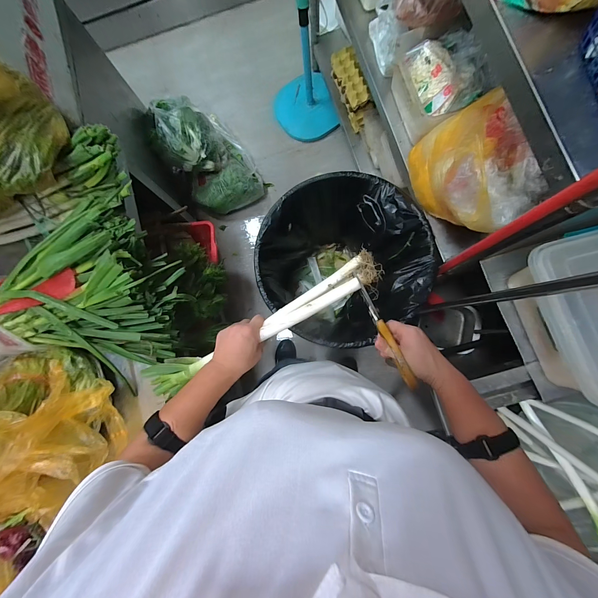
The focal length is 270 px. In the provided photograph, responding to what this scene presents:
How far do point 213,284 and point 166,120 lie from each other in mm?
866

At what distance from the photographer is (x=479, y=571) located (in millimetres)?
158

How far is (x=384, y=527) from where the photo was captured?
0.557ft

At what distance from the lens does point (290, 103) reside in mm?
1666

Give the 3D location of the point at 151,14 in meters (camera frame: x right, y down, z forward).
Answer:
(-0.926, -1.788, 1.673)

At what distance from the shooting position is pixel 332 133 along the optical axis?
1.588 m

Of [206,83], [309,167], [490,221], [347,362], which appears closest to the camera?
[490,221]

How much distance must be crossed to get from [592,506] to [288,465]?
908 millimetres

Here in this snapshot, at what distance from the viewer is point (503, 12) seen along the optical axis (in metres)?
0.432

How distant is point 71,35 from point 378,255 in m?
1.219

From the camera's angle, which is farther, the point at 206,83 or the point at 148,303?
the point at 206,83

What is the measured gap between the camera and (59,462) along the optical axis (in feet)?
1.566

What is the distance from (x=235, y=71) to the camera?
180.3cm

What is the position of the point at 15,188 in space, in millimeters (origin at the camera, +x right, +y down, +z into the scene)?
(-612, -239, 574)

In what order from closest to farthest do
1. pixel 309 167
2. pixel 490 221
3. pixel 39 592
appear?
pixel 39 592
pixel 490 221
pixel 309 167

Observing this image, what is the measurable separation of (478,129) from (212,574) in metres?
0.738

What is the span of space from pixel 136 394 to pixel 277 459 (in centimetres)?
61.1

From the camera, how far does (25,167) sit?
0.557m

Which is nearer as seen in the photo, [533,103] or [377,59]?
[533,103]

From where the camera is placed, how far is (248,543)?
0.517 feet

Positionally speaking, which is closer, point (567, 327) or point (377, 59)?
point (567, 327)

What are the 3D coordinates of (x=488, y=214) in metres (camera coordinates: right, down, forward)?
(0.411, -0.183, 0.577)

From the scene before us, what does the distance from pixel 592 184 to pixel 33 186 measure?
3.349ft
